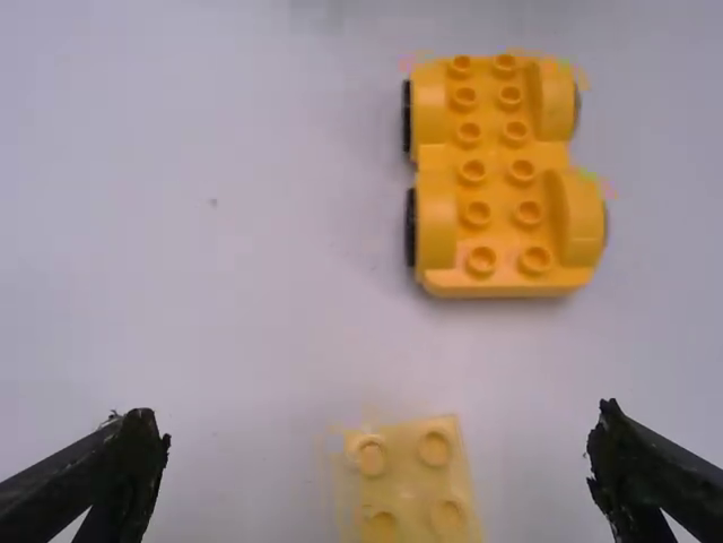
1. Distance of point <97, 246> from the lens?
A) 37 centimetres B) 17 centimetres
B) 17 centimetres
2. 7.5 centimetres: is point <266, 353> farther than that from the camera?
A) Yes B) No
A) Yes
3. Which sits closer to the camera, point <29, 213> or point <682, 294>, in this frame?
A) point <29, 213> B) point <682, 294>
B) point <682, 294>
